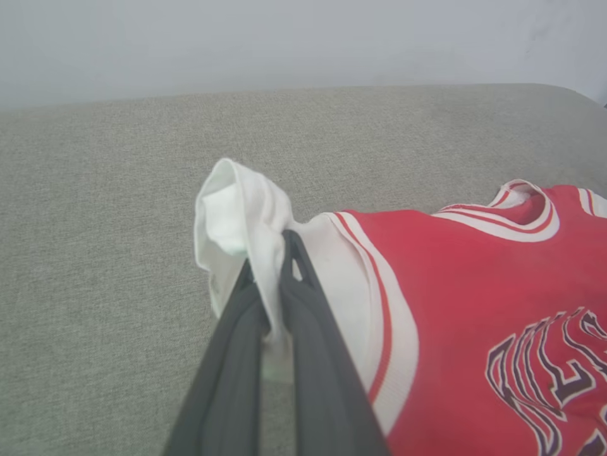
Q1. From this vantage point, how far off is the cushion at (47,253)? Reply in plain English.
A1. About 0.192 m from the camera.

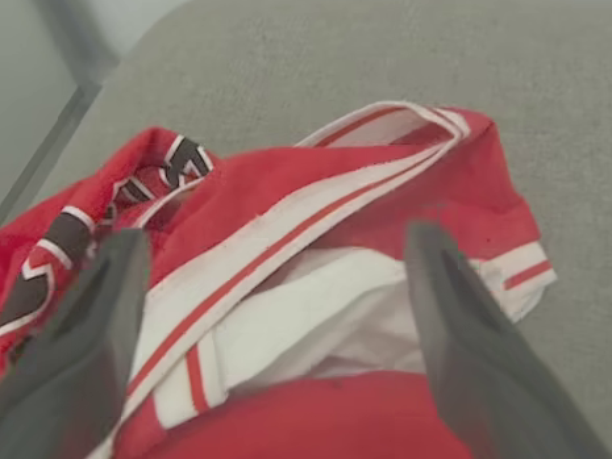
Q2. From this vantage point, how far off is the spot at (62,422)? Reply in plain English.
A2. About 0.073 m from the camera.

